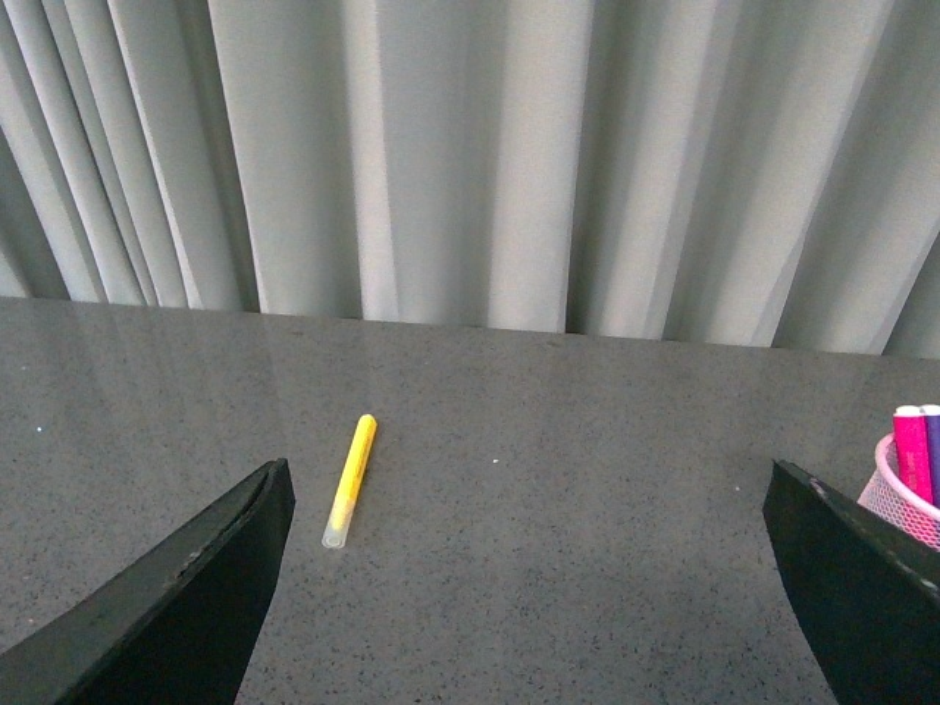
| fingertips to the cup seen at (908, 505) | 0.335 m |
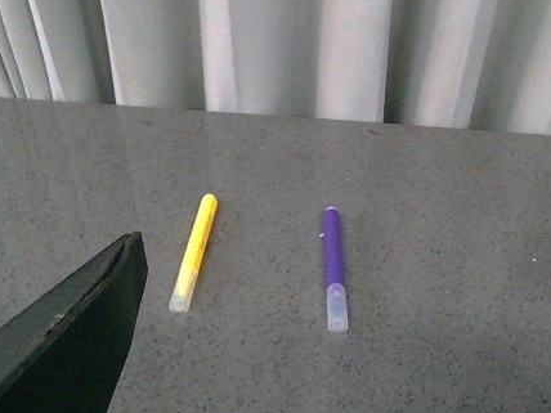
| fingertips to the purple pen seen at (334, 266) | 0.342 m |
